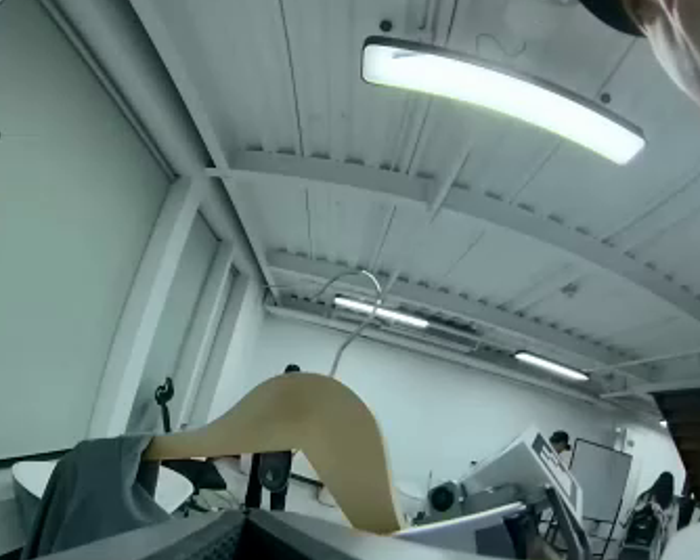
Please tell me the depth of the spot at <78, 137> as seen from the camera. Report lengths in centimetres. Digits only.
116.8

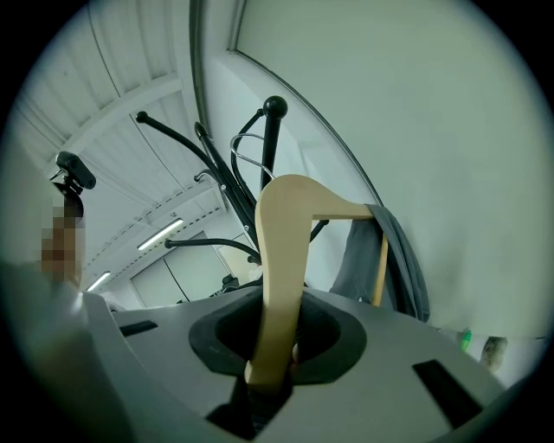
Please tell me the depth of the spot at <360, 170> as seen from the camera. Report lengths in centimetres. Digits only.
43.2

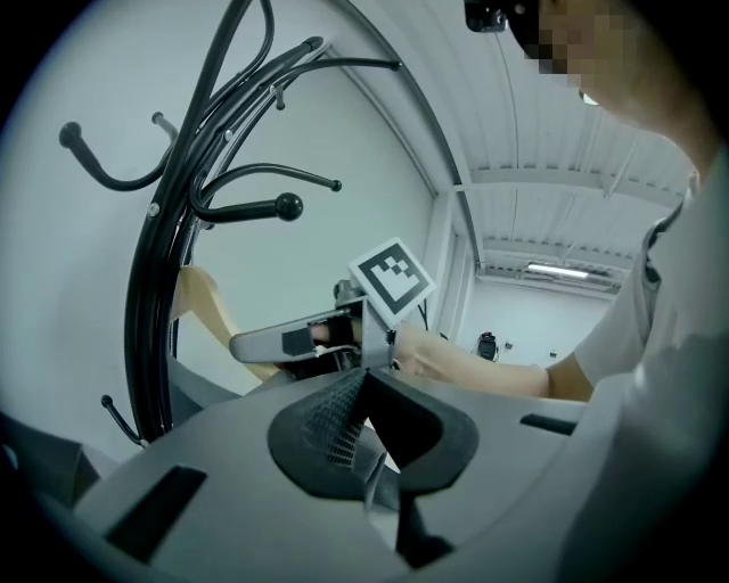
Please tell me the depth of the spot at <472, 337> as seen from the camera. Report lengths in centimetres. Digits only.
382.2

